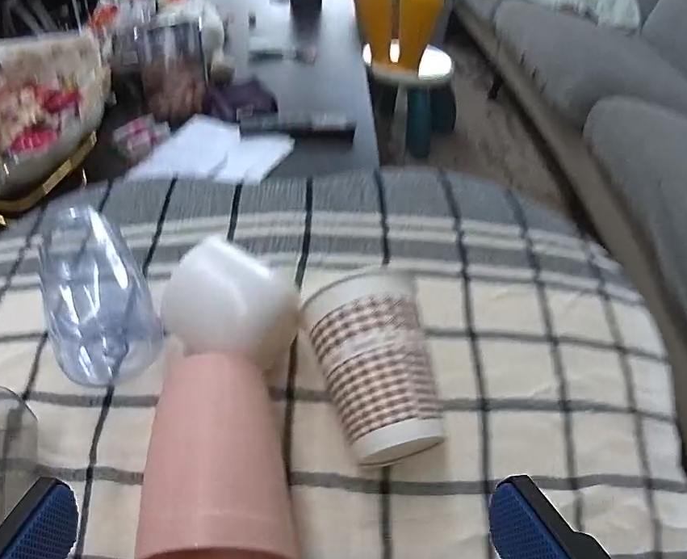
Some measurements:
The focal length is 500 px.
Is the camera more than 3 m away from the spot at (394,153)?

no

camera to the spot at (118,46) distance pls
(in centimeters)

72.7 cm.

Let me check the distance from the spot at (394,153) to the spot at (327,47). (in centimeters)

Roughly 46.1 cm in a straight line.

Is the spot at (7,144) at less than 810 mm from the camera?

yes

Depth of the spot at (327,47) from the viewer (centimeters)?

It's 90.5 cm away.

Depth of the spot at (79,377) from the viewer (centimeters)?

Its depth is about 25.4 cm.

